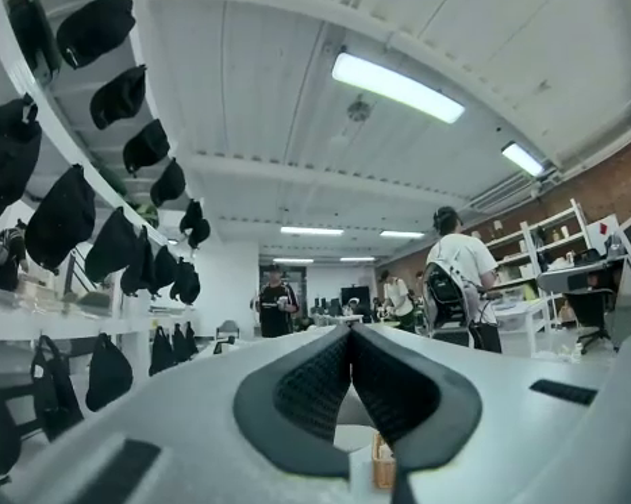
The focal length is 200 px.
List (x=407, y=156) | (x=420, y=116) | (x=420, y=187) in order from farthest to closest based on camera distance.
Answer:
(x=420, y=187) > (x=407, y=156) > (x=420, y=116)

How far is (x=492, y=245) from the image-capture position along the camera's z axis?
127.30 inches

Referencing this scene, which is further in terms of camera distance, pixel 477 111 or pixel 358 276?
pixel 358 276

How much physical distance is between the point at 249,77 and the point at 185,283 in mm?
1685

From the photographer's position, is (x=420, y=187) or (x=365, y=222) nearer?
(x=420, y=187)

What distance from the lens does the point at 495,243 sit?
315.8 cm

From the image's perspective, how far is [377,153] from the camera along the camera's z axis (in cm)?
231.6

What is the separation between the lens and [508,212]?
3270mm

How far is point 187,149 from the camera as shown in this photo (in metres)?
2.059

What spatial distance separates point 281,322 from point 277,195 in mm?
1951

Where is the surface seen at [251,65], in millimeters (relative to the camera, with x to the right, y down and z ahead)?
(-573, -1488, 1250)

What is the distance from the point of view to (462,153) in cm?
216.3

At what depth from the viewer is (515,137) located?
168.8 cm

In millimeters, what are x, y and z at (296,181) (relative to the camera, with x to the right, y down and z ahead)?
(-266, -932, 2627)

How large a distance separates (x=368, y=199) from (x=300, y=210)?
126.4 centimetres

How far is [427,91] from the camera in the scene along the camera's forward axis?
1092 mm

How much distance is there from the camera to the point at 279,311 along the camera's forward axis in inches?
100.21

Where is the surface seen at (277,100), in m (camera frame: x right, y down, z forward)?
(-0.395, -1.402, 1.610)

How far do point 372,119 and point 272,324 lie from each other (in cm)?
266.0

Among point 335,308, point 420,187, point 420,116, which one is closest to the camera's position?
point 420,116

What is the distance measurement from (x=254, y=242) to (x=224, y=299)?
151.0 centimetres

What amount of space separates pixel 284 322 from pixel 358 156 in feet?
7.571

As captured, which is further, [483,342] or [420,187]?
[420,187]
